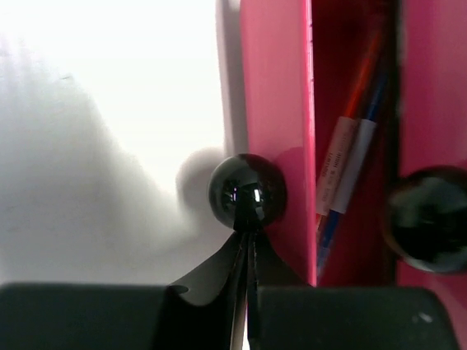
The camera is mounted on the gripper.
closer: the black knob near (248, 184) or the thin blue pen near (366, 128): The black knob
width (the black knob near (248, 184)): 31 mm
